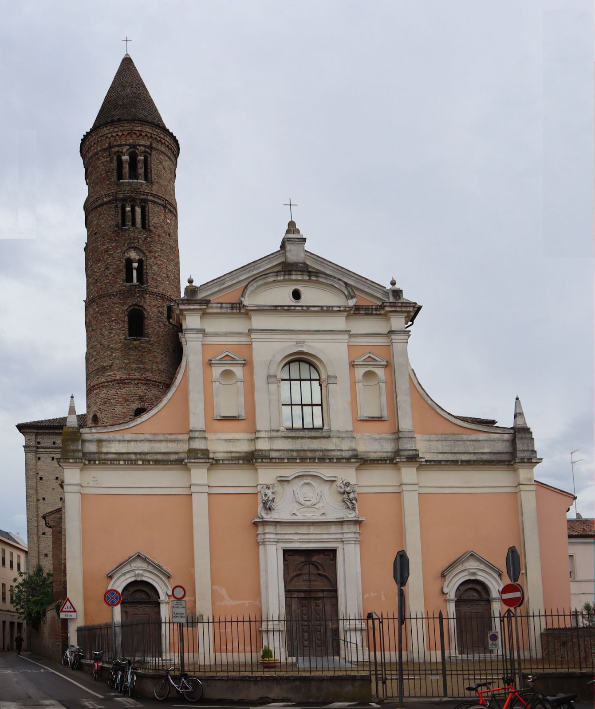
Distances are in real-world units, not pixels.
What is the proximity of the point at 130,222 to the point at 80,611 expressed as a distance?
15.0 m

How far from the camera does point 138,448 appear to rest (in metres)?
28.5

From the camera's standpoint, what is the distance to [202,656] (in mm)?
26109

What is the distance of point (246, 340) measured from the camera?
98.7 feet

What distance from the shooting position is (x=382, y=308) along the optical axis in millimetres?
30781

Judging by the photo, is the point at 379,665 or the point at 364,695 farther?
the point at 379,665

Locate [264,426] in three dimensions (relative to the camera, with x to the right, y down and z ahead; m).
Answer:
(-1.01, 2.20, 29.06)

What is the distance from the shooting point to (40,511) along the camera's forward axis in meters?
45.3

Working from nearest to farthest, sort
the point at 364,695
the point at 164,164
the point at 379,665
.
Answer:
the point at 364,695 → the point at 379,665 → the point at 164,164

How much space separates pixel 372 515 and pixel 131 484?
7.36m

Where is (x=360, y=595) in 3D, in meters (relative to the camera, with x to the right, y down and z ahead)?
(1.86, 7.13, 28.02)

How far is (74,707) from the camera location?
17047mm

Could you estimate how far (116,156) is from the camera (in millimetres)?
36156

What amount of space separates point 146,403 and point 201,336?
4.87 metres

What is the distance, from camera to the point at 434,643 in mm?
27734

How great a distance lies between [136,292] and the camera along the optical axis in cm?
3456

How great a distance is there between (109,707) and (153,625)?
7.49 m

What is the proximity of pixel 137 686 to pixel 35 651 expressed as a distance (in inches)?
1292

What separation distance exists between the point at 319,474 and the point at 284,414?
2.29m

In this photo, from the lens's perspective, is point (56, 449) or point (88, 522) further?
point (56, 449)

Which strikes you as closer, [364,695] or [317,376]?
[364,695]

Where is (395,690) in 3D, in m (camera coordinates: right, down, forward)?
(2.07, 7.10, 20.02)

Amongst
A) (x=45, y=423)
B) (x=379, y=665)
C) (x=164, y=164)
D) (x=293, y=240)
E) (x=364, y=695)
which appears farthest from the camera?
(x=45, y=423)
